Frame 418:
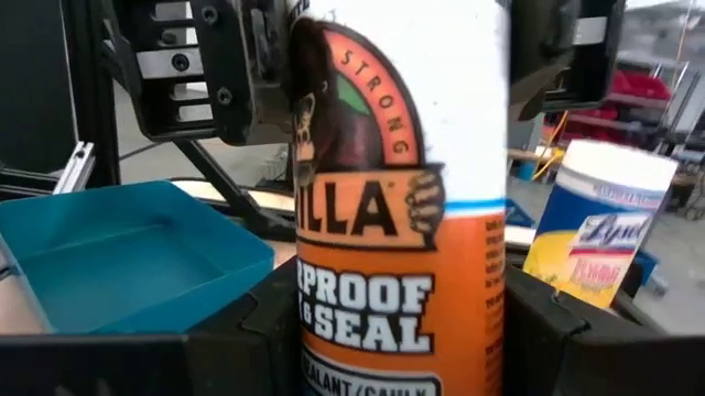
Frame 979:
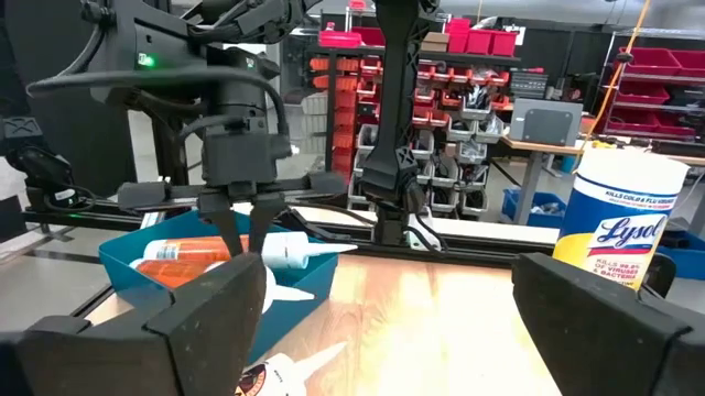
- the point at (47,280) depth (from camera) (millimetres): 1758
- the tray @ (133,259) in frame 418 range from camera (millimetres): 420
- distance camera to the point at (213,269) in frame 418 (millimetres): 420
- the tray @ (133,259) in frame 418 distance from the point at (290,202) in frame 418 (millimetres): 273
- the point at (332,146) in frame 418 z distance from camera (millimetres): 66
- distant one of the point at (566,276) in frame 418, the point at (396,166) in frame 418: point at (566,276) in frame 418
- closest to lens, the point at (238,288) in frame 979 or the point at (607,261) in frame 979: point at (238,288) in frame 979
